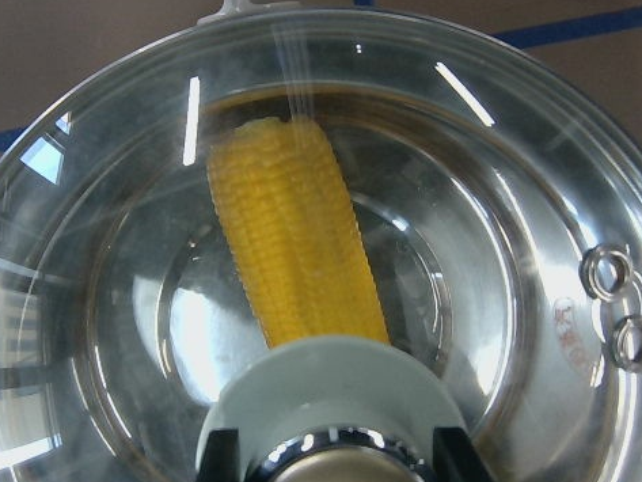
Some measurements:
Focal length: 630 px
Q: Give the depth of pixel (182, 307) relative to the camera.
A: Roughly 291 millimeters.
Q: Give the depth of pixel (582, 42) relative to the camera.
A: Roughly 318 millimeters.
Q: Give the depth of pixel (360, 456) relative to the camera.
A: Roughly 136 millimeters.
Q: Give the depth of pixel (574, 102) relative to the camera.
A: Roughly 195 millimeters.
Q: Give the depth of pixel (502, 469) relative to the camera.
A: Roughly 264 millimeters.
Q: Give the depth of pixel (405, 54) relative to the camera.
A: Roughly 196 millimeters.
